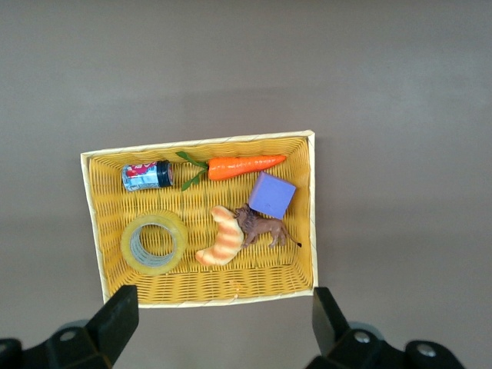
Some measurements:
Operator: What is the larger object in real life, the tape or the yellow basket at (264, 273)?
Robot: the yellow basket
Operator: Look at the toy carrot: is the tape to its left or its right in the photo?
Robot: left
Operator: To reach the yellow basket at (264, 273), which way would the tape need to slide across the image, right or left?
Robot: right
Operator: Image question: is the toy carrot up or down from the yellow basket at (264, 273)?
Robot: up
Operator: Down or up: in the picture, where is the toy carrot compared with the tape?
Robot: up
